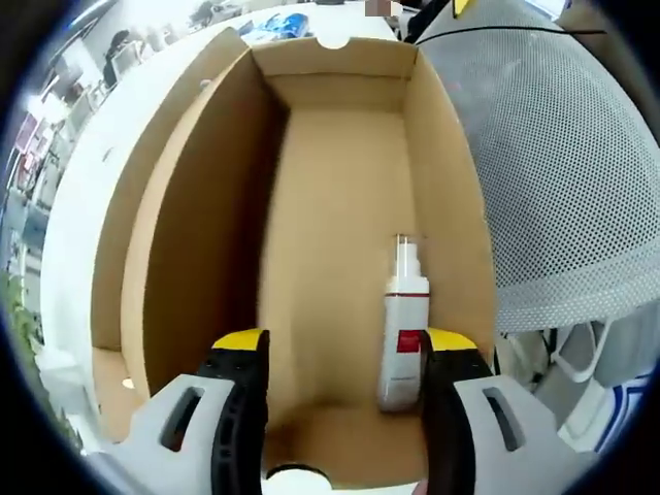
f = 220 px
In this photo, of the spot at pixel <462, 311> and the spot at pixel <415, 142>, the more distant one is the spot at pixel <415, 142>.
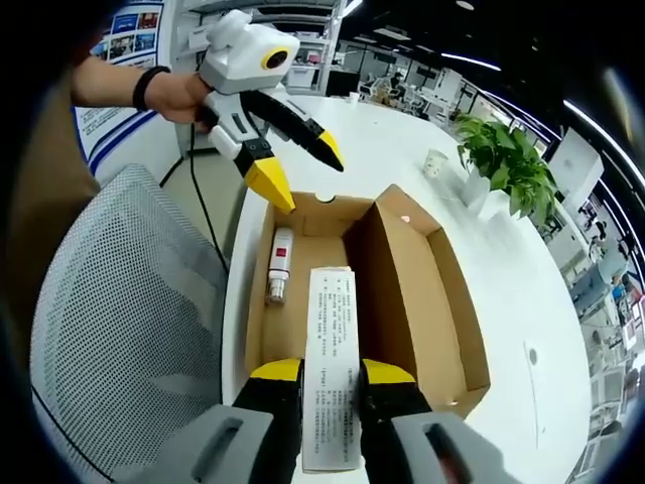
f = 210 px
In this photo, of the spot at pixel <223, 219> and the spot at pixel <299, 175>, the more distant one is the spot at pixel <223, 219>.
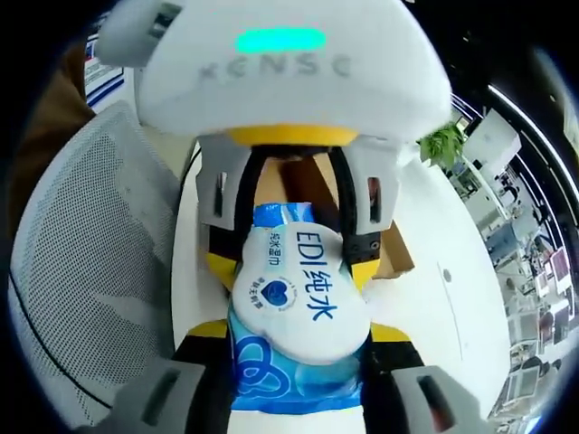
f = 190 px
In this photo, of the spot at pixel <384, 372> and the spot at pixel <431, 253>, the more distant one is the spot at pixel <431, 253>.
